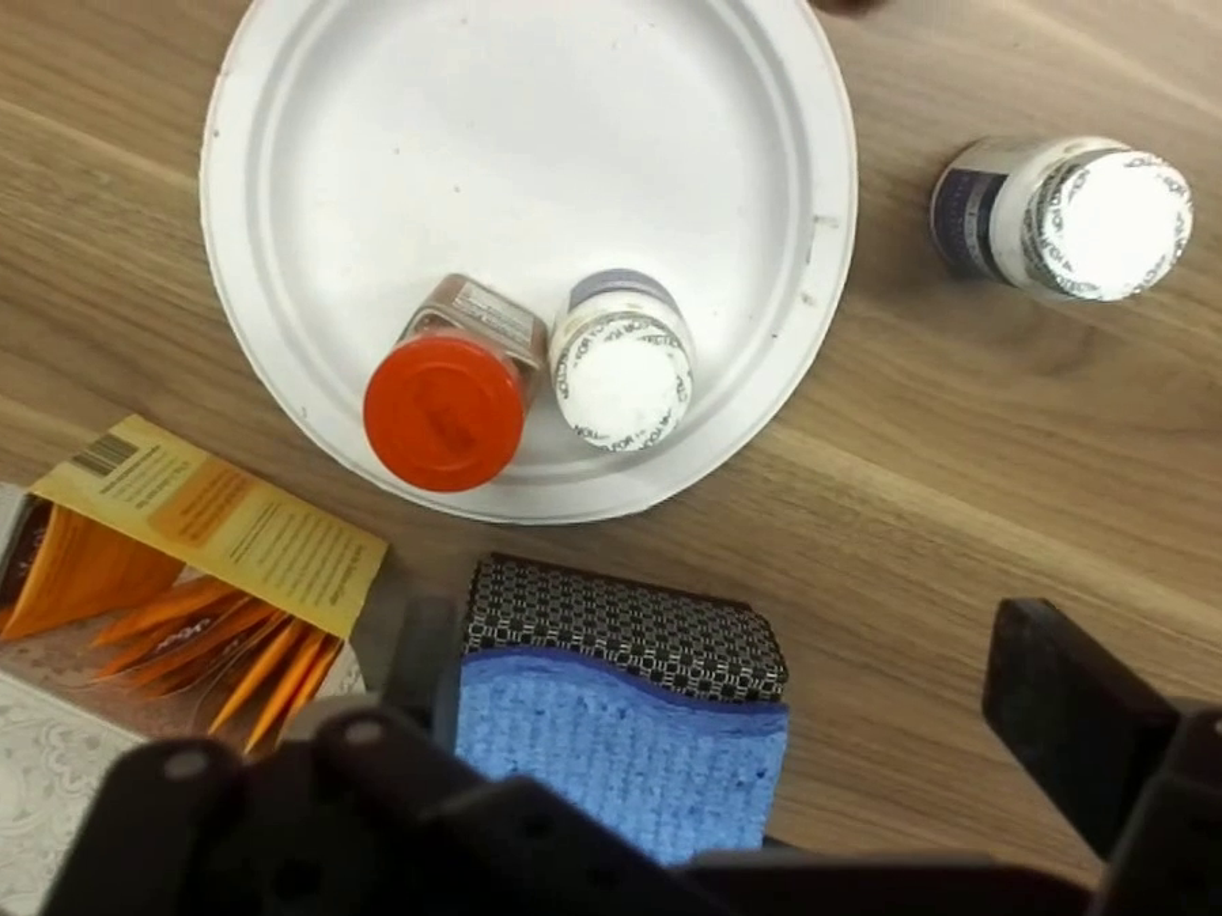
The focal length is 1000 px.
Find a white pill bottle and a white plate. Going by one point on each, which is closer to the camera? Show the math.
White pill bottle: at (1062, 212), depth: about 26.8 cm
White plate: at (525, 144), depth: about 34.5 cm
Depths: 26.8 < 34.5
Closer to the camera: white pill bottle
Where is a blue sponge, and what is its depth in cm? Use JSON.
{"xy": [658, 759], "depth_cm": 33.3}
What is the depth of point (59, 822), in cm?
33.9
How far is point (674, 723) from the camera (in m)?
0.332
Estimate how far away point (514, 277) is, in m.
0.361
